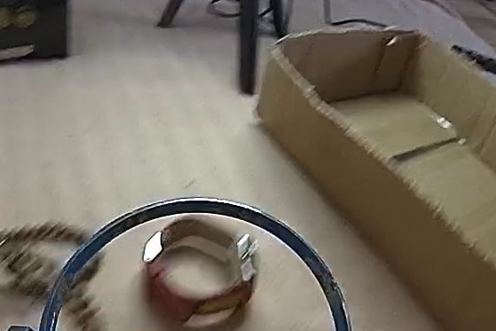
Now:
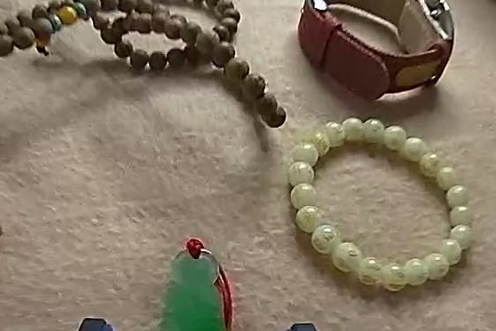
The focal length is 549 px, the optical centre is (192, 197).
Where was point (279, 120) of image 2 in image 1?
out of view
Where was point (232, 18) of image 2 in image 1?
[98, 256]
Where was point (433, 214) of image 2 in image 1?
out of view
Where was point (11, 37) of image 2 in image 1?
out of view
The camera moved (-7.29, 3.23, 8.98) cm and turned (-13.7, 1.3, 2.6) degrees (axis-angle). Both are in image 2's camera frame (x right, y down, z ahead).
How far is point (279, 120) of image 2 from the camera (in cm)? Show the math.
Same point in image 1: out of view, so can't triangulate
Depth ~ 16.9 cm
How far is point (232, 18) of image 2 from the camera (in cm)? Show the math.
Same point in image 1: (98, 256)
Lens distortion: too large to triangulate
Depth ~ 20.0 cm
